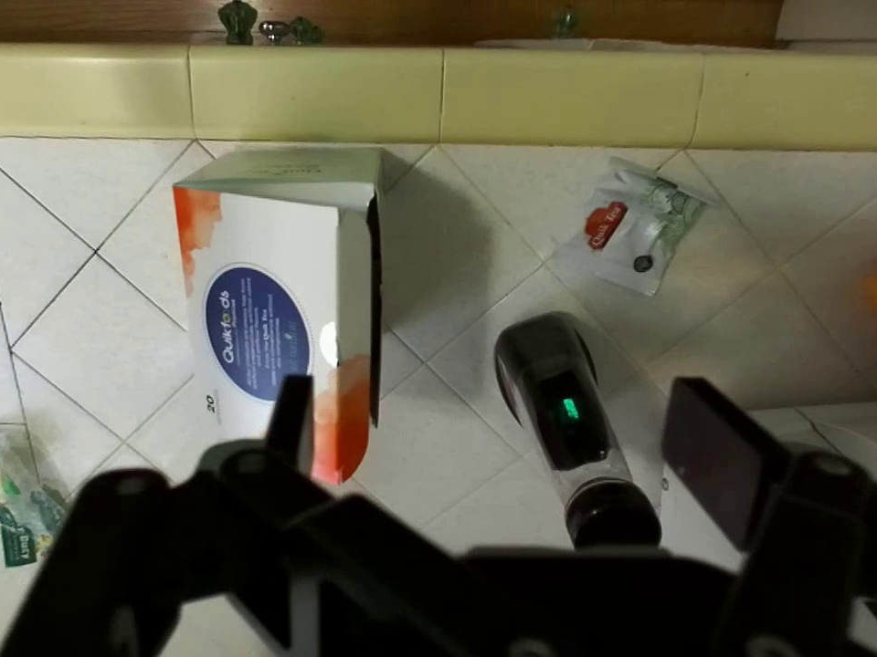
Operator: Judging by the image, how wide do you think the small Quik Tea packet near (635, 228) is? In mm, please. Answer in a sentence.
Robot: The breadth of the small Quik Tea packet near (635, 228) is about 66 mm.
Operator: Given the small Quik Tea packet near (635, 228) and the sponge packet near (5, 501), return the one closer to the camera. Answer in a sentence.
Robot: Measured from the camera, the closer of the small Quik Tea packet near (635, 228) and the sponge packet near (5, 501) is the small Quik Tea packet.
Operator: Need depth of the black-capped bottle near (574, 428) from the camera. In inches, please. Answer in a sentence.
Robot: The black-capped bottle near (574, 428) is at a depth of 14.6 in.
